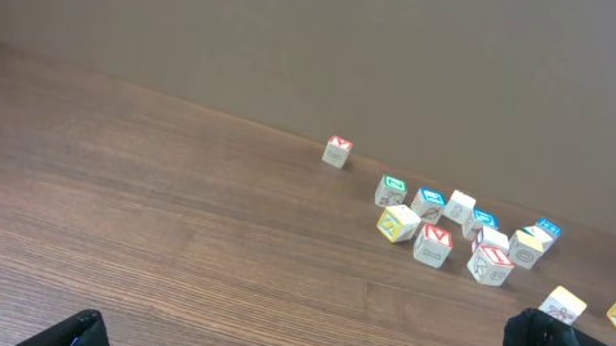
The depth at the spot at (547, 64) is 56cm.
The camera sees the spot at (168, 36) at a depth of 59cm.
The image puts the spot at (43, 81) at a depth of 53cm.
The camera is separated from the spot at (28, 274) by 28cm.
